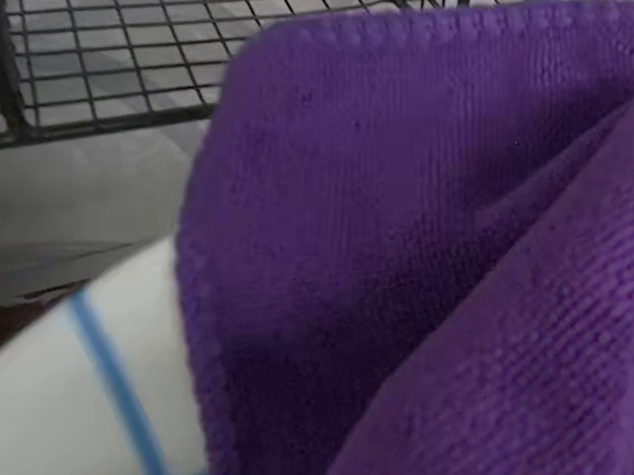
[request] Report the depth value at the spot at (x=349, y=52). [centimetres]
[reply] It's roughly 10.2 cm from the lens.
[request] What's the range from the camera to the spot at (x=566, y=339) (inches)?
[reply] It's 2.6 in away.
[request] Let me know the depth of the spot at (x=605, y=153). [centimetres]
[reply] Around 7.9 cm.
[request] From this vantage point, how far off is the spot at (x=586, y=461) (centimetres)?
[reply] 6.3 cm from the camera.
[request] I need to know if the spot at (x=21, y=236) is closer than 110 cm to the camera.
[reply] yes
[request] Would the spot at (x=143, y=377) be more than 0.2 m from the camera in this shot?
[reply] no
